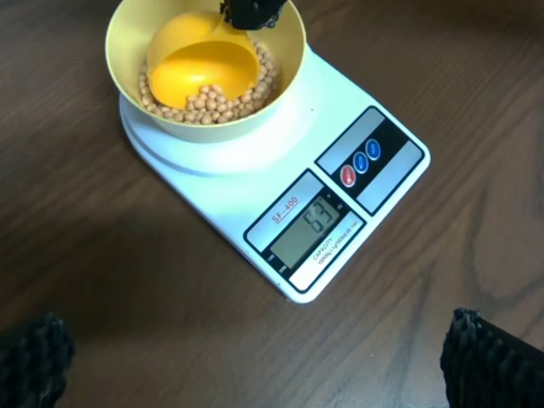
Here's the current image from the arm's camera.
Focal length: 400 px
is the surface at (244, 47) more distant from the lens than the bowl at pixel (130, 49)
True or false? false
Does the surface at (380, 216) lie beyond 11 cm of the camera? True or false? true
